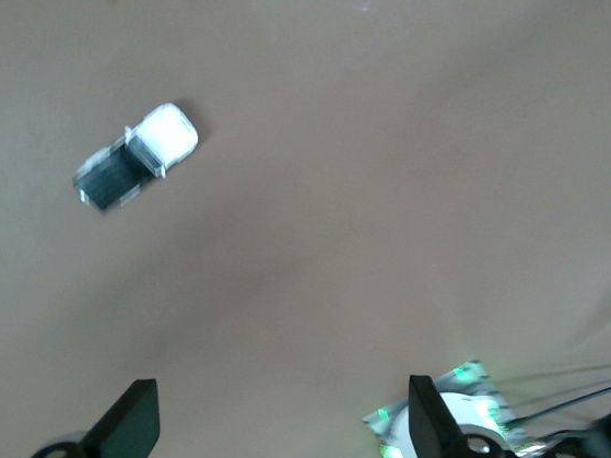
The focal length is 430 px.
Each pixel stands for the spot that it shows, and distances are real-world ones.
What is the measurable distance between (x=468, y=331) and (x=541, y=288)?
11.8 cm

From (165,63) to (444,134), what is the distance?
312 millimetres

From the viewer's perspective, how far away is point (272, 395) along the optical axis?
610 millimetres

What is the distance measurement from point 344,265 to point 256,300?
0.400ft

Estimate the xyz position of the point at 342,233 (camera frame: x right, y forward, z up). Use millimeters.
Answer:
(46, 520, -5)

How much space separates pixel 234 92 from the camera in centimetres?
44.4

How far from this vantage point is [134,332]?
546 mm

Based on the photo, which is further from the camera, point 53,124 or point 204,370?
point 204,370

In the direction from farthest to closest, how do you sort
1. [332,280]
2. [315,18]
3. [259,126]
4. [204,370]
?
[204,370] → [332,280] → [259,126] → [315,18]

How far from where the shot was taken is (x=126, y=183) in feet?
1.43

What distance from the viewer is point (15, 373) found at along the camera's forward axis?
552 mm

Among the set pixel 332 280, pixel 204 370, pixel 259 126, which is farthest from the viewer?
pixel 204 370

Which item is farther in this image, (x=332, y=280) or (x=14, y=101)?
(x=332, y=280)

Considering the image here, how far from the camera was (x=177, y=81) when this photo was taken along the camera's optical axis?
435 millimetres

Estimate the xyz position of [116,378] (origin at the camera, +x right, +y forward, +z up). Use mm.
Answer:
(-254, 571, -201)

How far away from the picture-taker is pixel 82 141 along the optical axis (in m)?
0.45

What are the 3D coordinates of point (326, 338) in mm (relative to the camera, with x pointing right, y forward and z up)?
(29, 580, -149)

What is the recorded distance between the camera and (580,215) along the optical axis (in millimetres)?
544

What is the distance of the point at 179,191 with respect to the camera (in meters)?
0.48

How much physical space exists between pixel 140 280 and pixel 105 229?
7.5 centimetres

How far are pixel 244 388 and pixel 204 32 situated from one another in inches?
18.04

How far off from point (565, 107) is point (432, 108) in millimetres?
162
